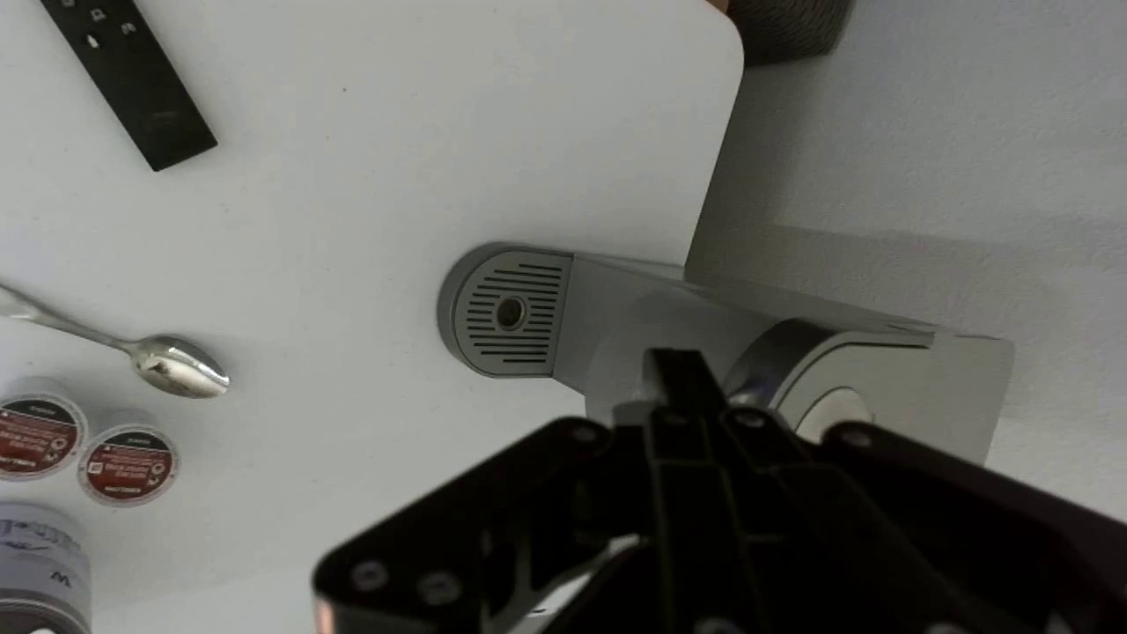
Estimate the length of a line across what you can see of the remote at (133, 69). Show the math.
Real span ≈ 3.8 cm
Edge pixels: (100, 91), (162, 51)
Apparent span = √((162 - 100)² + (91 - 51)²) = 74 px
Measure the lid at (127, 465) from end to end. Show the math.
Real span ≈ 4.6 cm
Edge pixels: (109, 429), (145, 502)
Apparent span = √((145 - 109)² + (502 - 429)²) = 81 px
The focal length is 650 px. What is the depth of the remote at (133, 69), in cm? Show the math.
Depth = focal length · real span / apparent span = 650 · 3.8 / 74 = 33.4 cm
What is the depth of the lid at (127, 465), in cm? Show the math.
Depth = focal length · real span / apparent span = 650 · 4.6 / 81 = 36.9 cm
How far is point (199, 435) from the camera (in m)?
0.42
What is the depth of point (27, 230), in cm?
34.4
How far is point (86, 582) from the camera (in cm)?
34.9
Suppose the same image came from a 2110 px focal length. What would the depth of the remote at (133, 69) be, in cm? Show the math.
Depth = focal length · real span / apparent span = 2110 · 3.8 / 74 = 108.4 cm
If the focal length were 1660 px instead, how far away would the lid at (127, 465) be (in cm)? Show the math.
Depth = focal length · real span / apparent span = 1660 · 4.6 / 81 = 94.3 cm
